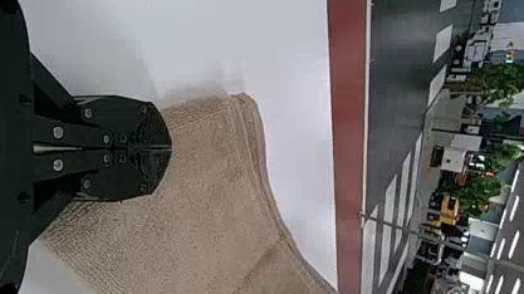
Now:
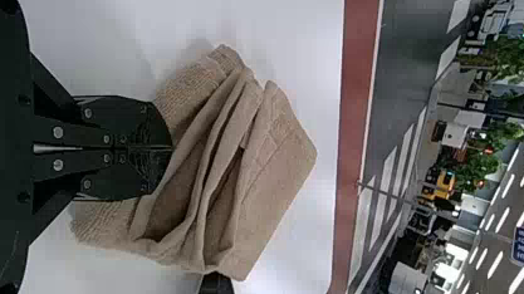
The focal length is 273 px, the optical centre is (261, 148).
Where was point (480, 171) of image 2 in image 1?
[483, 194]
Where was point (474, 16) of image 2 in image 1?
[456, 46]
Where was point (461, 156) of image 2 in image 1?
[463, 180]
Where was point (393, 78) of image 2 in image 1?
[386, 108]
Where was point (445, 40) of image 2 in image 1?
[433, 70]
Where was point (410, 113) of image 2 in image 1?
[406, 141]
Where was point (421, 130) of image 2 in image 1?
[419, 156]
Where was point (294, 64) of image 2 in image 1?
[279, 125]
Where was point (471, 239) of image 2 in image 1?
[485, 266]
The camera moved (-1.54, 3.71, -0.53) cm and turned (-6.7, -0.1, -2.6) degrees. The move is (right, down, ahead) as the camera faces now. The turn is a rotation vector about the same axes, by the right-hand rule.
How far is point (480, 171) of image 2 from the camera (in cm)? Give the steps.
Match in image 1: (483, 194)
Lens distortion: small
Without the rotation = (483, 194) rotated by (6.7, 0.1, 2.6) degrees = (479, 172)
Disparity in x = 479 - 480 = -1 px, too small to triangulate
Depth ≈ 853.7 cm
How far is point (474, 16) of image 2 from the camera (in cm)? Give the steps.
Match in image 1: (456, 46)
Lens distortion: small
Without the rotation = (456, 46) rotated by (6.7, 0.1, 2.6) degrees = (472, 17)
Disparity in x = 472 - 474 = -2 px, too small to triangulate
Depth ≈ 716.9 cm
